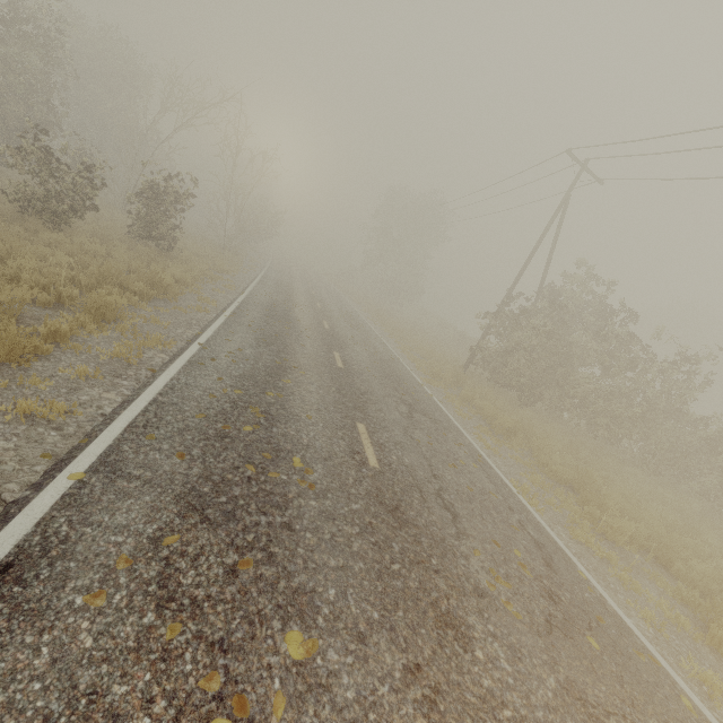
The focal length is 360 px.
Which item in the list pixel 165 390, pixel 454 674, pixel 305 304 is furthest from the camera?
pixel 305 304

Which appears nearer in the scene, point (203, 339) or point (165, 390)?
point (165, 390)

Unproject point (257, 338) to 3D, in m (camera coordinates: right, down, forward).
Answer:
(-2.91, -0.64, 10.05)

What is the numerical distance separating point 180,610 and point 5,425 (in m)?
3.09

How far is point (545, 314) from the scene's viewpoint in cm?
1817

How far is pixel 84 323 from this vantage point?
686 centimetres

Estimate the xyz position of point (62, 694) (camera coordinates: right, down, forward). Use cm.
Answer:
(-173, 193, 210)

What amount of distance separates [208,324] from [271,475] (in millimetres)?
6492

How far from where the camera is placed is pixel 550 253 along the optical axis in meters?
19.0

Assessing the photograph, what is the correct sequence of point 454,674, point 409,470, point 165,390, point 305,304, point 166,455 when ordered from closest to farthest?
point 454,674 → point 166,455 → point 165,390 → point 409,470 → point 305,304

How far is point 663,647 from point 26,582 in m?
7.54

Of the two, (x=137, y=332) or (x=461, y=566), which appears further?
(x=137, y=332)

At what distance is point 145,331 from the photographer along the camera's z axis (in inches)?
312

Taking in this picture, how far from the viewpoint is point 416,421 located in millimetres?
8961

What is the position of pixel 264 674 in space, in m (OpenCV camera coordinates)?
(-0.68, 2.22, 2.56)

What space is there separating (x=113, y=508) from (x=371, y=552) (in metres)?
2.64

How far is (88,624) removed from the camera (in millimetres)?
2459

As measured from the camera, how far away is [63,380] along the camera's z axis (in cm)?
517

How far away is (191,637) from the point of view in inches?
103

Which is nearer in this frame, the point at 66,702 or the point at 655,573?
the point at 66,702

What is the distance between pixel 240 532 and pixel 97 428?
2325mm

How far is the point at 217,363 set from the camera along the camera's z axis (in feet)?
24.4
